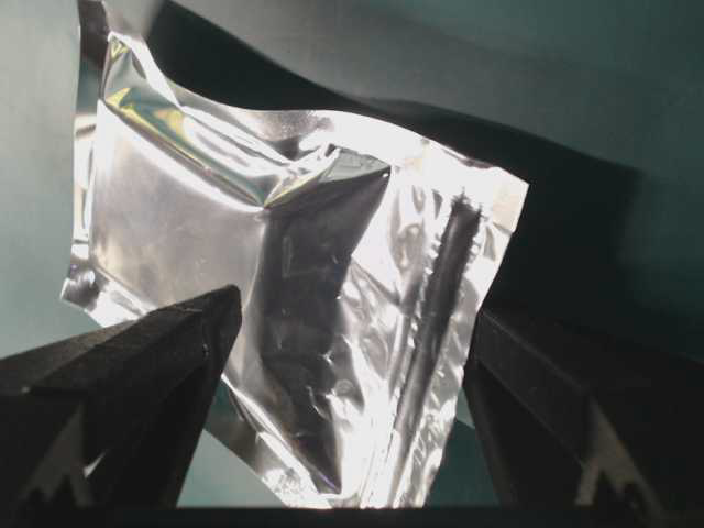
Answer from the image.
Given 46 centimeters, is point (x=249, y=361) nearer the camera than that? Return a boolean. True
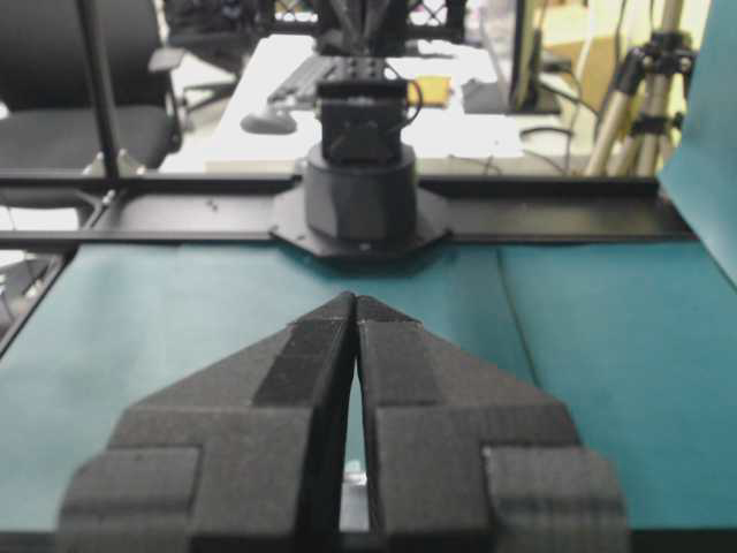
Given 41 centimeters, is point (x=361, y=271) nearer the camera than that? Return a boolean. False
